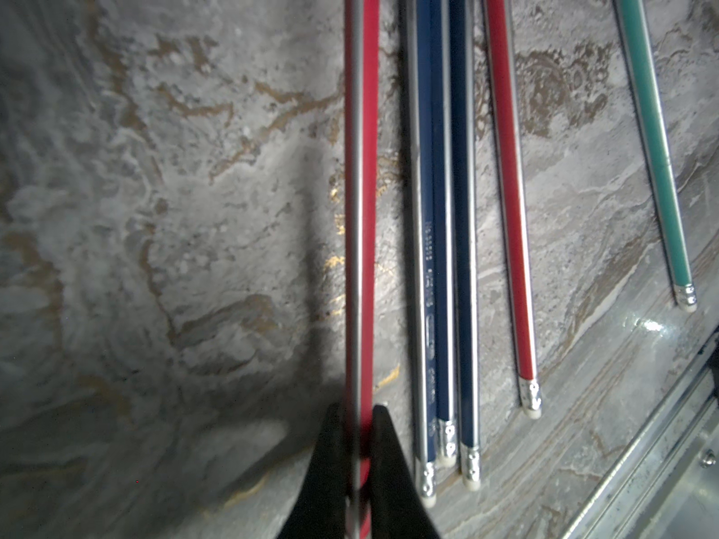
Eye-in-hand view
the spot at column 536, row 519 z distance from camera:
0.156 m
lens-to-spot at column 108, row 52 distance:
0.061 m
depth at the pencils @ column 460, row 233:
0.098 m
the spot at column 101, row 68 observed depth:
0.061 m
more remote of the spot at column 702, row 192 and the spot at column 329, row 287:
The spot at column 702, row 192
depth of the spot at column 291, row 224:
0.082 m
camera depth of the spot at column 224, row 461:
0.089 m
